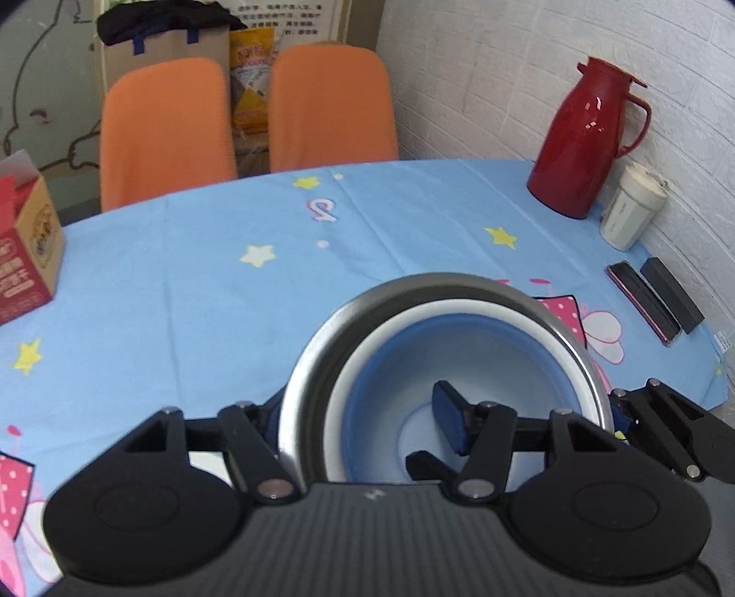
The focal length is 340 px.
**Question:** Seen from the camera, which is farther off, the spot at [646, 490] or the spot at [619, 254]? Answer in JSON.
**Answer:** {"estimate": "spot at [619, 254]"}

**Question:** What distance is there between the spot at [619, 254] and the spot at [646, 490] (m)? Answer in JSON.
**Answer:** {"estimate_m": 0.585}

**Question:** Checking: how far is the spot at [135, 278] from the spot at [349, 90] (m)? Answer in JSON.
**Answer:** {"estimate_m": 0.784}

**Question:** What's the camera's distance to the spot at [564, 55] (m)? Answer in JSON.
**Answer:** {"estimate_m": 0.488}

